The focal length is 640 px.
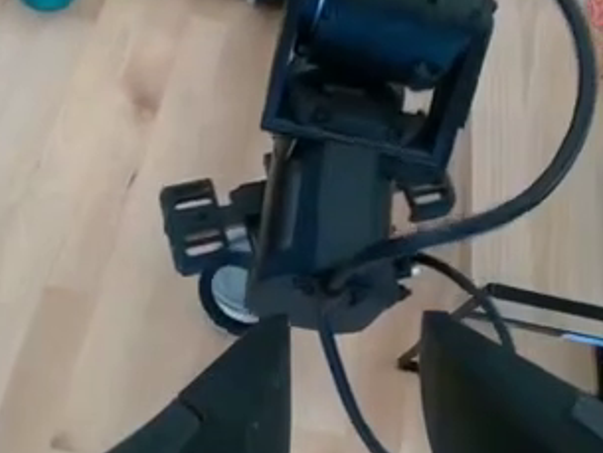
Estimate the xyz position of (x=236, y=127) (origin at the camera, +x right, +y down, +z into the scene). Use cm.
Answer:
(-6.9, -10.3, 66.5)

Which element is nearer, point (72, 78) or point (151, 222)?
point (151, 222)

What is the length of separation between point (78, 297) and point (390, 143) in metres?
0.381

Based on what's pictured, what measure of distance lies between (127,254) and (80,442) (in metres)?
0.167

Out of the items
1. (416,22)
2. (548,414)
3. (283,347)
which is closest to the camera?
(548,414)

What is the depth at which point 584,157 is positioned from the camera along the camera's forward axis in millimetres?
549

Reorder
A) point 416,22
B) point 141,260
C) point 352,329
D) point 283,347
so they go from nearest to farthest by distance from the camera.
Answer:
point 283,347
point 416,22
point 352,329
point 141,260

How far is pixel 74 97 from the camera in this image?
0.641 meters

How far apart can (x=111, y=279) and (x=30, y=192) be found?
0.116 meters

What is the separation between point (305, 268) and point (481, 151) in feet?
1.079

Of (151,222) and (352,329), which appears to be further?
(151,222)

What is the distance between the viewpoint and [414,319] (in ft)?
1.992

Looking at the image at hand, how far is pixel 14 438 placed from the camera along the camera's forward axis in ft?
1.593

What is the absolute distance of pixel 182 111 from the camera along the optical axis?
2.164ft

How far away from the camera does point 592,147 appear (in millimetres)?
557

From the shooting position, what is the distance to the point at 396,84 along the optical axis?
25.0 centimetres

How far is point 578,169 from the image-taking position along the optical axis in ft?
1.775

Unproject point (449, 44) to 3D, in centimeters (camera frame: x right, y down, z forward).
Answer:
(5.4, -6.7, 23.4)

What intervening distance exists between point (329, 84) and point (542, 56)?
16.09 inches

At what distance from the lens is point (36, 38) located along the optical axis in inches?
26.13

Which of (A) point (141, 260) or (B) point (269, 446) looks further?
(A) point (141, 260)

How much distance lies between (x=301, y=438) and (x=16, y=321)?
259 mm

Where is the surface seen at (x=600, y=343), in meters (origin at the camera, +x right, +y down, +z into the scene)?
(0.219, 0.086, 0.466)
